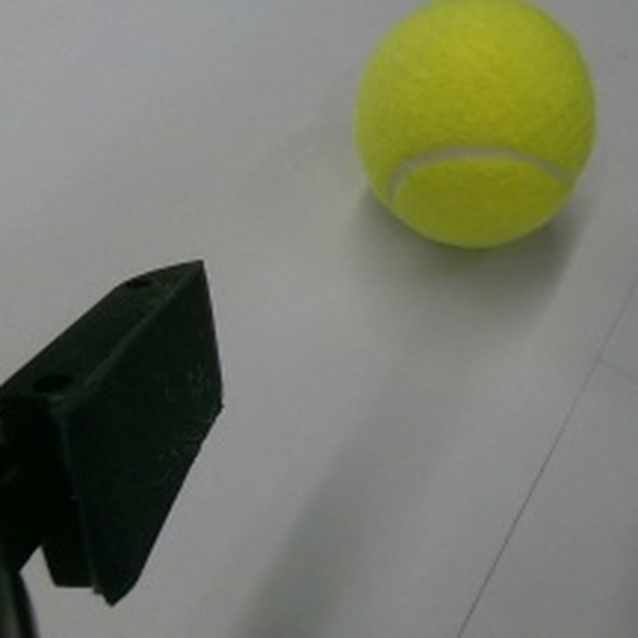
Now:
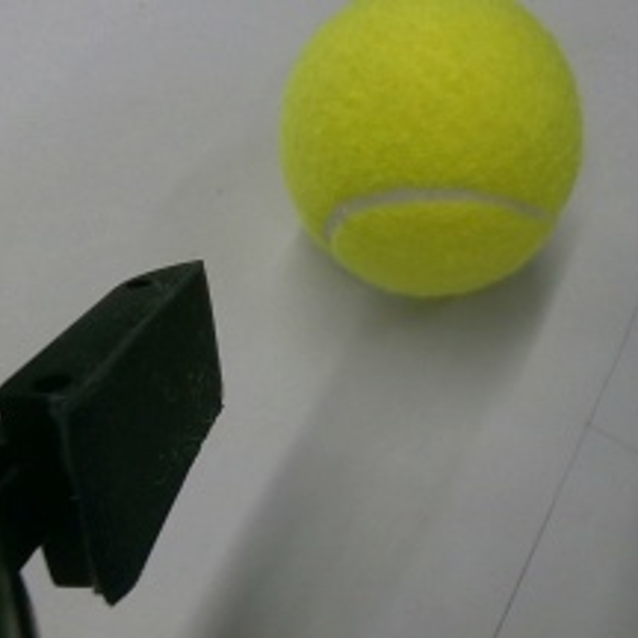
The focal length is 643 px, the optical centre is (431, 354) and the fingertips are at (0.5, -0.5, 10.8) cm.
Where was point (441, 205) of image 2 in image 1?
[485, 161]
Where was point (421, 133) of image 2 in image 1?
[472, 103]
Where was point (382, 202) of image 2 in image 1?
[439, 158]
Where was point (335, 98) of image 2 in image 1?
[405, 78]
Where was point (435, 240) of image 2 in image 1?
[479, 190]
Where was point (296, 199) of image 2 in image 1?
[367, 162]
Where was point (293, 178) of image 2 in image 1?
[367, 143]
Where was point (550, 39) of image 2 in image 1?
[571, 40]
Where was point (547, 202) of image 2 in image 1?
[567, 164]
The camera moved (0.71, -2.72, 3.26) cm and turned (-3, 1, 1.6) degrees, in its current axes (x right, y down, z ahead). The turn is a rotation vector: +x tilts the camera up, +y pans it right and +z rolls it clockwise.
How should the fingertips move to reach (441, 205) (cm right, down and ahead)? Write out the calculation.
Match in image 1: (485, 161)
Lens distortion: small
Without the rotation = (485, 161) rotated by (3, -1, -1.6) degrees = (469, 123)
Parallax in y = 123 − 205 = -82 px
Pixels from centre = 123 − 354 = -231 px
Depth = (focal length × move down − pixels from centre × move ahead) ÷ parallax = (643 × (-2.72) − (-231) × 3.26) ÷ (-82) = (-1748.96 − (-753.06)) ÷ (-82) = -995.9 ÷ (-82) = 12.1 cm
Right of the camera = (x − centre x) × depth ÷ focal length = (441 − 431) × 12.1 ÷ 643 = 0.2 cm
Down from the camera = (y − centre y) × depth ÷ focal length = (205 − 354) × 12.1 ÷ 643 = -2.8 cm
From the fingertips = (right, down, depth) − fingertips = (0.2, -2.8, 12.1) − (0.5, -0.5, 10.8) = (-0.3, -2.3, 1.3) cm
Between the fingers? no
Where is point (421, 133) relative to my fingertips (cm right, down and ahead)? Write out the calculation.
Match in image 1: (472, 103)
Lens distortion: small
Without the rotation = (472, 103) rotated by (3, -1, -1.6) degrees = (454, 63)
Parallax in y = 63 − 133 = -70 px
Pixels from centre = 63 − 354 = -291 px
Depth = (focal length × move down − pixels from centre × move ahead) ÷ parallax = (643 × (-2.72) − (-291) × 3.26) ÷ (-70) = (-1748.96 − (-948.66)) ÷ (-70) = -800.3 ÷ (-70) = 11.4 cm
Right of the camera = (x − centre x) × depth ÷ focal length = (421 − 431) × 11.4 ÷ 643 = -0.2 cm
Down from the camera = (y − centre y) × depth ÷ focal length = (133 − 354) × 11.4 ÷ 643 = -3.9 cm
From the fingertips = (right, down, depth) − fingertips = (-0.2, -3.9, 11.4) − (0.5, -0.5, 10.8) = (-0.7, -3.4, 0.6) cm
Between the fingers? no
